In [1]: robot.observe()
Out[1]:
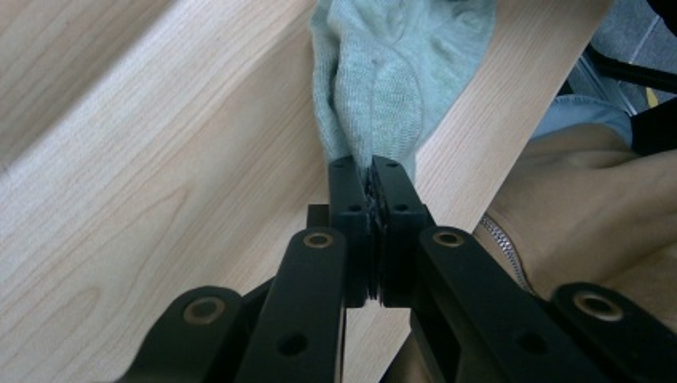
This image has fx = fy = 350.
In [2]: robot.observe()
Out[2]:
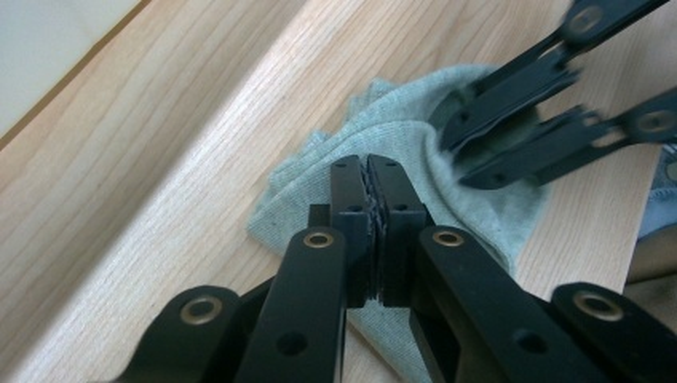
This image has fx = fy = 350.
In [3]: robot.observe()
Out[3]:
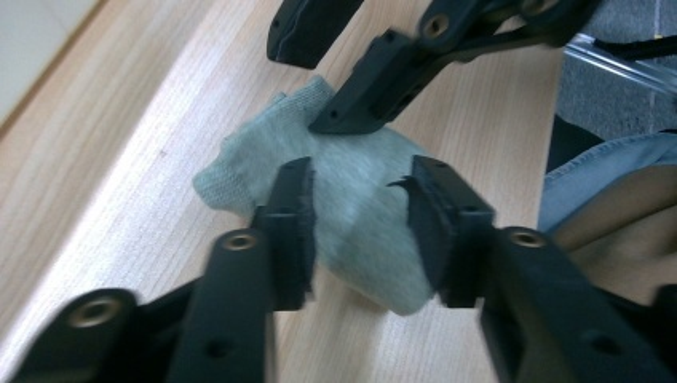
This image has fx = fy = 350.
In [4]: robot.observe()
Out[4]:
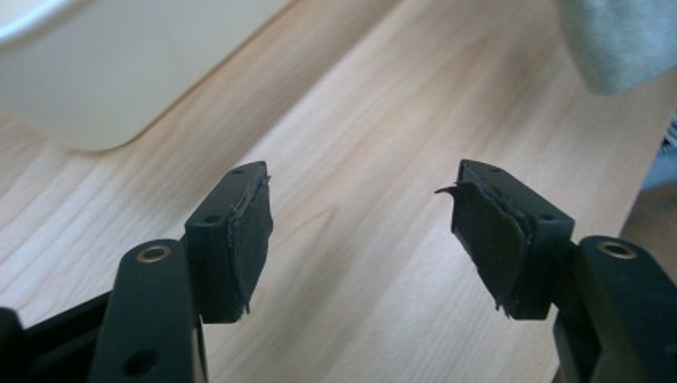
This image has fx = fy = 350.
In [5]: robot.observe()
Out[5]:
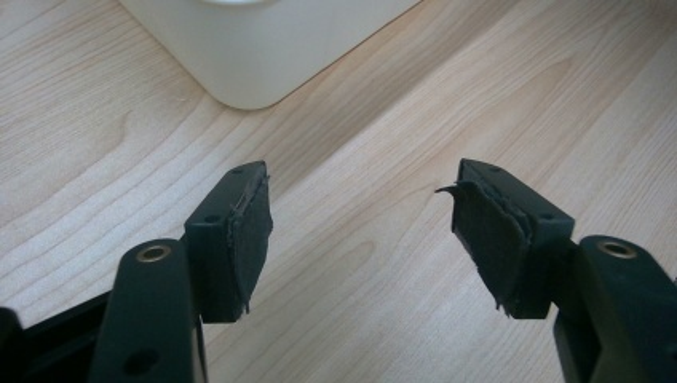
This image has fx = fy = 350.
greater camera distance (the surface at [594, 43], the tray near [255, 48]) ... The surface at [594, 43].
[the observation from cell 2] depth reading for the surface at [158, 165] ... 4.4 inches.
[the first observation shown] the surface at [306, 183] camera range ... 6.1 inches.
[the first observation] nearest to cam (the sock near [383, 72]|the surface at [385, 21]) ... The sock near [383, 72].
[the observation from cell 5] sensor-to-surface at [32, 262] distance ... 5.7 inches.
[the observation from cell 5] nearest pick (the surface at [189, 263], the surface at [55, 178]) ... The surface at [189, 263].
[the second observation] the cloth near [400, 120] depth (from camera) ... 4.1 inches.
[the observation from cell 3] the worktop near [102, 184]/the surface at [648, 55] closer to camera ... The worktop near [102, 184].
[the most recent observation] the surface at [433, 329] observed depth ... 6.2 inches.
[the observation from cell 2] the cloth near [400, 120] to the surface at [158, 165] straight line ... 3.1 inches.
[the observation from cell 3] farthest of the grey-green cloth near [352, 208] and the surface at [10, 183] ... The surface at [10, 183].
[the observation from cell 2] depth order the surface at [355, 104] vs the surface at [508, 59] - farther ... The surface at [508, 59].
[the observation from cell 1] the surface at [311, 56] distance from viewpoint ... 6.1 inches.
